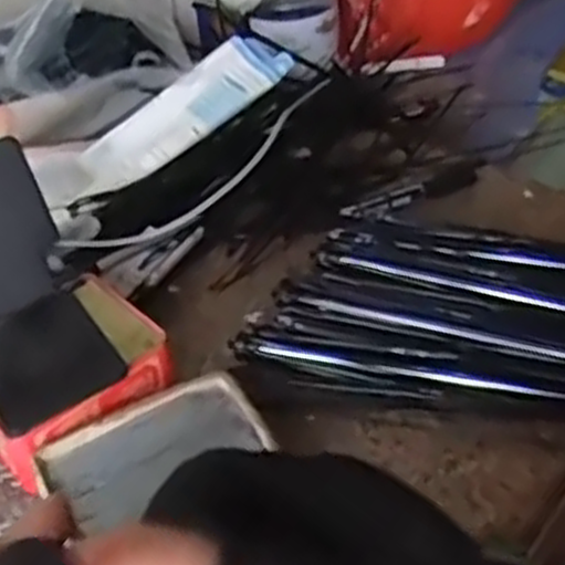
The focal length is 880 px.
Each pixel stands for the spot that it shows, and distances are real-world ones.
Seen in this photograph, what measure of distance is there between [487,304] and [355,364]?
0.103m

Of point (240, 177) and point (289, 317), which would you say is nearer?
point (289, 317)

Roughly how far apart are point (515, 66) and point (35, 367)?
717 millimetres

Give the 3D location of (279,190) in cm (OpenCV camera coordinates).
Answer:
(-0.3, -7.8, 73.9)

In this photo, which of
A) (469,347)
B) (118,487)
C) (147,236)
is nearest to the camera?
(118,487)

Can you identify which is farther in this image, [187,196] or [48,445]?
[187,196]

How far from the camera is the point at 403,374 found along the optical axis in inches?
22.41

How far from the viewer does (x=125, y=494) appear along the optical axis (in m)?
0.514

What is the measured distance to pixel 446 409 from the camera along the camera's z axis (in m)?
0.556

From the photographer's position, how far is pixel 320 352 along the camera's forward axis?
1.904ft

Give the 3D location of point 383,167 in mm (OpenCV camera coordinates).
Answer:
(87, -100, 756)

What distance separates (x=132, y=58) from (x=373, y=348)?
1.150ft

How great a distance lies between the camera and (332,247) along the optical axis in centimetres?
64.2

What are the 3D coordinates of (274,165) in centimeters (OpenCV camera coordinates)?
(-0.7, -10.3, 75.8)

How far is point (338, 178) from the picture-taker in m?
0.747

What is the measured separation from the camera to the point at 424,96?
822 mm

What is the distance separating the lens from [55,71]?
29.34 inches

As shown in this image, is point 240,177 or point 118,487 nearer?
point 118,487

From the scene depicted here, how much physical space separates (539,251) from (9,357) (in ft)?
1.238

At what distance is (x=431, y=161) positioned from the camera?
75.5cm

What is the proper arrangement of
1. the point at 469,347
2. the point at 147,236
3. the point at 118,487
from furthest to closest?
1. the point at 147,236
2. the point at 469,347
3. the point at 118,487

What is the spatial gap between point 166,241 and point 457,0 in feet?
1.494

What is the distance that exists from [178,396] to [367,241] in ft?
0.620
